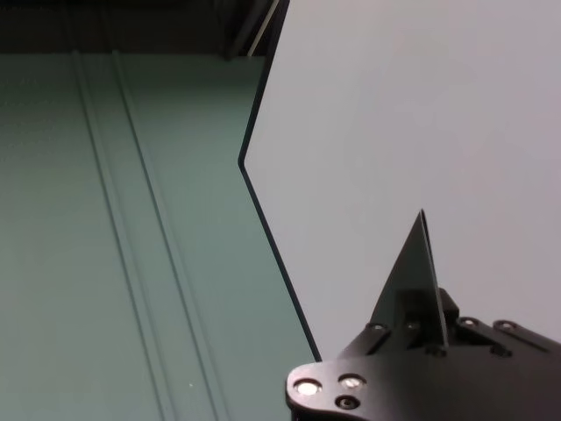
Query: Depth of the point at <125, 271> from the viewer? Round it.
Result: About 1.4 metres.
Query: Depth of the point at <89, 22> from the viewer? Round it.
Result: Its depth is about 2.0 metres.
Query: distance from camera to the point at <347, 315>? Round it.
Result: Approximately 0.6 metres.
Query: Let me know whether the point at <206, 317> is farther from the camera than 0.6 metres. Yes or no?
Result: Yes.
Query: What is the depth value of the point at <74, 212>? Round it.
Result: Roughly 1.4 metres.
